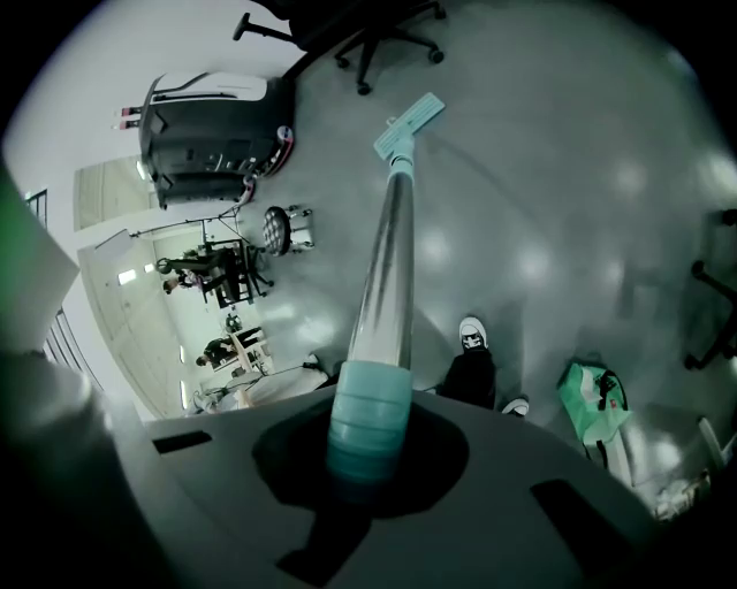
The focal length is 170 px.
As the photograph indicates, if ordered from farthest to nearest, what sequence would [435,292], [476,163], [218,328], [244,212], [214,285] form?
[218,328] > [244,212] > [214,285] > [435,292] > [476,163]

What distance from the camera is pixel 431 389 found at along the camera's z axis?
89.8cm

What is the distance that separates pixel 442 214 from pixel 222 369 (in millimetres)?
8356

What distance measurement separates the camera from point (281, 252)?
107.3 cm

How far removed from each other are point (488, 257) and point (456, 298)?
0.22 m

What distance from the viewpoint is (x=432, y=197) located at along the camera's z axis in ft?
2.07

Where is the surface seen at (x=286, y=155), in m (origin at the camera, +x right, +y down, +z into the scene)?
(-0.621, -1.056, 1.028)

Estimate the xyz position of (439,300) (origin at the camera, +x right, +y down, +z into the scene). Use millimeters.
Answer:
(318, 24, 747)

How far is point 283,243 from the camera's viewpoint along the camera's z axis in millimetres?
1022

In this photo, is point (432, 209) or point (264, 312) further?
point (264, 312)

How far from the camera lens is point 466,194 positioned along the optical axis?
0.55 meters

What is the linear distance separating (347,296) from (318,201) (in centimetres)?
64.7

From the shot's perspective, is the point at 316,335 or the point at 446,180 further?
the point at 316,335

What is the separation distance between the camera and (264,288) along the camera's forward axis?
82.86 inches

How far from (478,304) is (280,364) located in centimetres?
320.1

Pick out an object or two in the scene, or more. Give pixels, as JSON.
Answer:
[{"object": "mop handle", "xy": [370, 421]}]

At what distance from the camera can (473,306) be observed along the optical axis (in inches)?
25.97

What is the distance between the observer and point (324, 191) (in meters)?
0.97
